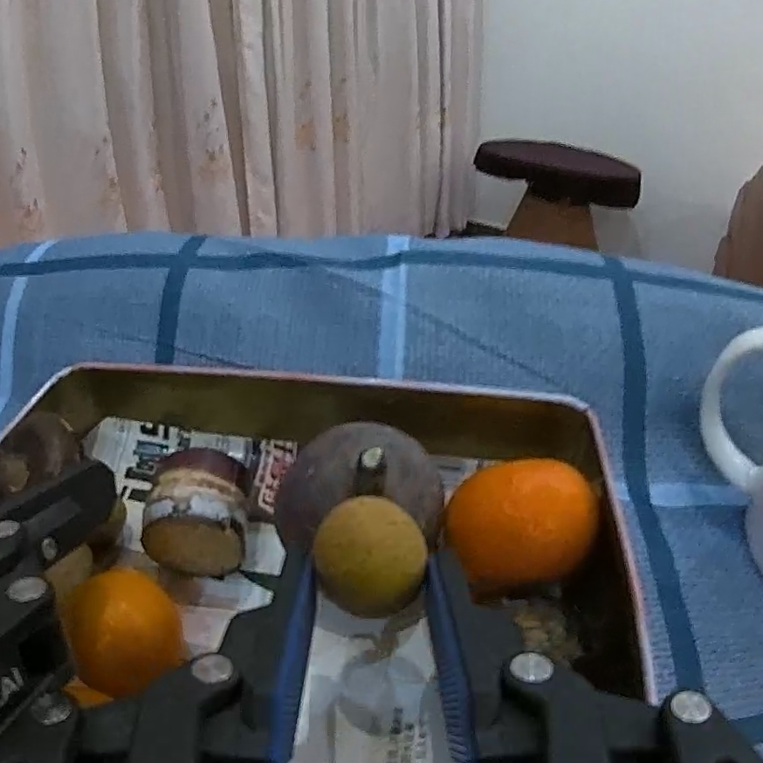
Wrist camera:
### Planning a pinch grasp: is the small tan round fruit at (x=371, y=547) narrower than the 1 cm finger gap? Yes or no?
no

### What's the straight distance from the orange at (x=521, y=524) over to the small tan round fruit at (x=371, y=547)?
4.9 cm

